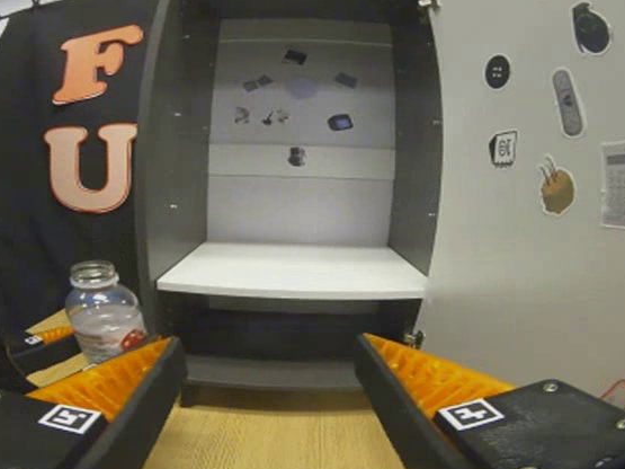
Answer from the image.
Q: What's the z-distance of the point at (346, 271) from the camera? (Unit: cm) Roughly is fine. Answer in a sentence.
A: It's about 45 cm away.
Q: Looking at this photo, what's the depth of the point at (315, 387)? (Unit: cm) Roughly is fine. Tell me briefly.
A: Looks like 43 cm.
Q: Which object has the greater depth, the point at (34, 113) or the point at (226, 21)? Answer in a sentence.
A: I think the point at (34, 113).
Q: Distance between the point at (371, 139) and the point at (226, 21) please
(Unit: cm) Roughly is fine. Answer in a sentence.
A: That's roughly 36 cm.
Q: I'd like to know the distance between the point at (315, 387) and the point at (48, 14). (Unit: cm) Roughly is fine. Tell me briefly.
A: 127 cm or so.
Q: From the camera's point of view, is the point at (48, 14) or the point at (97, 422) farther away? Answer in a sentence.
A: The point at (48, 14), it's more distant.
